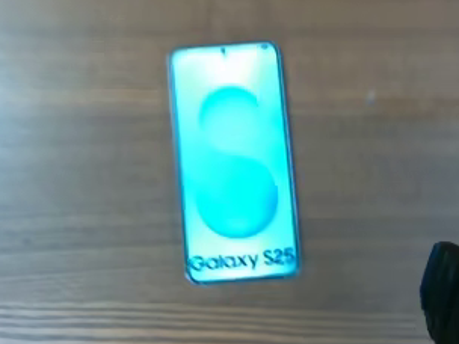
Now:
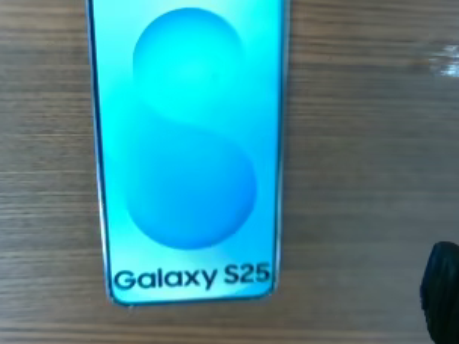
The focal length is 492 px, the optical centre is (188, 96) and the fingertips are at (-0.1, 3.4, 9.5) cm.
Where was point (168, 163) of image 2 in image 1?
[223, 181]
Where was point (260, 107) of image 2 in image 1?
[274, 142]
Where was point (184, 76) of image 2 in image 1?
[229, 126]
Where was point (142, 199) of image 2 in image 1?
[207, 205]
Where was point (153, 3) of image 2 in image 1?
[208, 84]
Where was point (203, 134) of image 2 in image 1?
[244, 161]
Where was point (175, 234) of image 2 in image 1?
[229, 228]
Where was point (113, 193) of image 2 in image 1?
[189, 202]
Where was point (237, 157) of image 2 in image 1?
[265, 175]
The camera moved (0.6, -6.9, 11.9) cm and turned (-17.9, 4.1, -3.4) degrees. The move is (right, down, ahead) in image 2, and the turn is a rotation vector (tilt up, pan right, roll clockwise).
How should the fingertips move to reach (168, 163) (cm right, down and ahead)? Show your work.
Same point in image 1: (223, 181)
Lens distortion: small
Corrected for the turn = (223, 181) rotated by (17.9, -4.1, 3.4) degrees = (187, 27)
Parallax in y = 27 - 163 = -136 px
Pixels from centre = 27 - 96 = -69 px
Depth = (focal length × move down - pixels from centre × move ahead) / parallax = (492 × (-6.9) - (-69) × 11.9) / (-136) = (-3394.8 - (-821.1)) / (-136) = -2573.7 / (-136) = 18.9 cm
Right of the camera = (x - centre x) × depth / focal length = (168 - 188) × 18.9 / 492 = -0.8 cm
Down from the camera = (y - centre y) × depth / focal length = (163 - 96) × 18.9 / 492 = 2.6 cm
Offset = (right, down, depth) - fingertips = (-0.8, 2.6, 18.9) - (-0.1, 3.4, 9.5) = (-0.7, -0.8, 9.4) cm
If I closed now, would that point be between the fingertips? no
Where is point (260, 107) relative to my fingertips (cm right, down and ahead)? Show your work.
Same point in image 1: (274, 142)
Lens distortion: small
Corrected for the turn = (274, 142) rotated by (17.9, -4.1, 3.4) degrees = (241, -9)
Parallax in y = -9 - 107 = -116 px
Pixels from centre = -9 - 96 = -105 px
Depth = (focal length × move down - pixels from centre × move ahead) / parallax = (492 × (-6.9) - (-105) × 11.9) / (-116) = (-3394.8 - (-1249.5)) / (-116) = -2145.3 / (-116) = 18.5 cm
Right of the camera = (x - centre x) × depth / focal length = (260 - 188) × 18.5 / 492 = 2.7 cm
Down from the camera = (y - centre y) × depth / focal length = (107 - 96) × 18.5 / 492 = 0.4 cm
Offset = (right, down, depth) - fingertips = (2.7, 0.4, 18.5) - (-0.1, 3.4, 9.5) = (2.8, -3.0, 9.0) cm
If I closed now, would that point be between the fingertips? no
